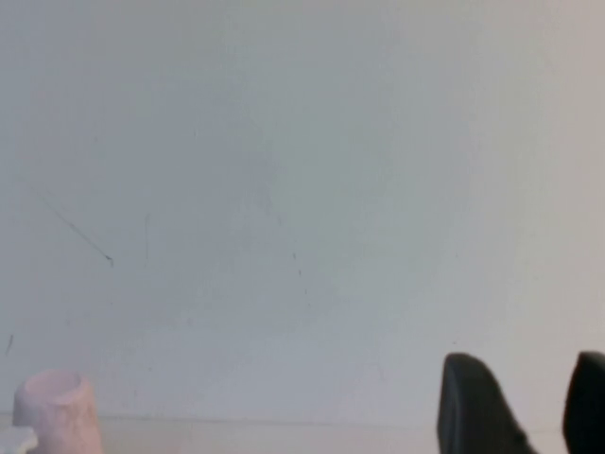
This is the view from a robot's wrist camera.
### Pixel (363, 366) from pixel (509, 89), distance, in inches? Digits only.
13.6

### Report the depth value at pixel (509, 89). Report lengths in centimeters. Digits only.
57.6

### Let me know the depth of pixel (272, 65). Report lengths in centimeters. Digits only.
56.2

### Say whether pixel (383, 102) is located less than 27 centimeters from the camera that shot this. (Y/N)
N

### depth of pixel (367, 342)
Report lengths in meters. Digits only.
0.669

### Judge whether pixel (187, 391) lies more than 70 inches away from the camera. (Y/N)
N

